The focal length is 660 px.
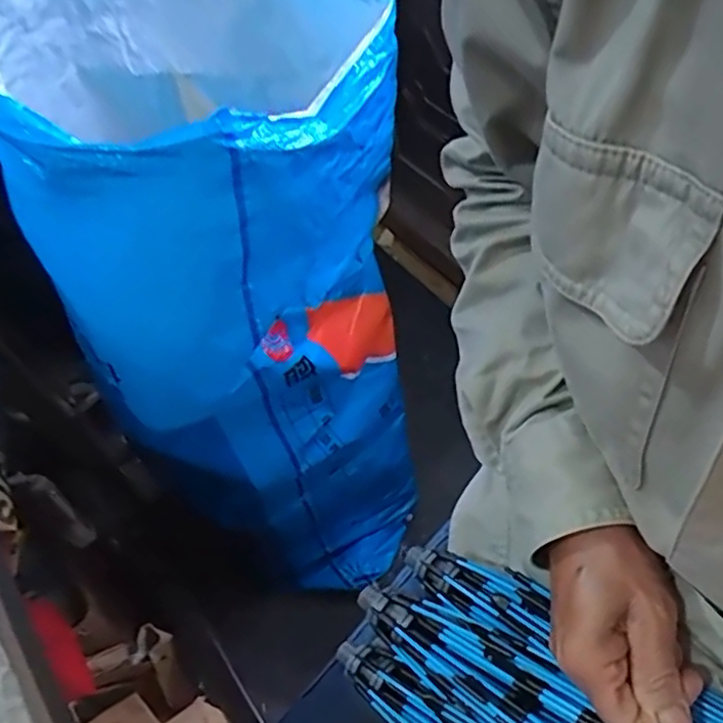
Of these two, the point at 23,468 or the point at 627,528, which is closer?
the point at 627,528

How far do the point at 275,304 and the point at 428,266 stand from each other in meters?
1.022

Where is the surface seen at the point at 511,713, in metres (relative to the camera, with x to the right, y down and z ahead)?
(0.075, 0.176, 0.299)

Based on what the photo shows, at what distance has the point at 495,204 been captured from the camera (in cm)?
36.0

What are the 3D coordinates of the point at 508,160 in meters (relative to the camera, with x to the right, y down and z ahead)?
(0.068, -0.087, 0.306)

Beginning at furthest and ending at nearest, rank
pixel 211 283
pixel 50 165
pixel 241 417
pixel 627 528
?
pixel 241 417
pixel 211 283
pixel 50 165
pixel 627 528

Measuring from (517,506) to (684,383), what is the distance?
5.07 inches

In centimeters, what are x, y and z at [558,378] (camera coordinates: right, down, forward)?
(9.6, 0.9, 31.1)

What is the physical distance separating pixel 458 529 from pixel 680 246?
30.5 cm

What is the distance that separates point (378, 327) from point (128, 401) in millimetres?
336

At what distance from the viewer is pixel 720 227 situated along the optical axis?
0.576 feet

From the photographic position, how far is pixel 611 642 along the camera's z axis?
0.868 feet

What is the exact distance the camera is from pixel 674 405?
21.2cm

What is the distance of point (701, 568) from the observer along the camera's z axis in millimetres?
216

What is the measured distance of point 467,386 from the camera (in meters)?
0.341

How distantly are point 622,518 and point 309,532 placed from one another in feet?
2.499

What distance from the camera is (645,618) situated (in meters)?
0.262

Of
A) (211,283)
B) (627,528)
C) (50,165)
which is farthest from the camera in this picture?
(211,283)

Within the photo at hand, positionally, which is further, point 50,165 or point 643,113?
point 50,165

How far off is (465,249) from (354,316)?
1.535ft

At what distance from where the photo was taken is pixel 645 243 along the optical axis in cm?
19.6

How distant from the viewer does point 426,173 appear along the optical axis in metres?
1.492

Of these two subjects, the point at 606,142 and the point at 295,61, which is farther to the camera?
the point at 295,61
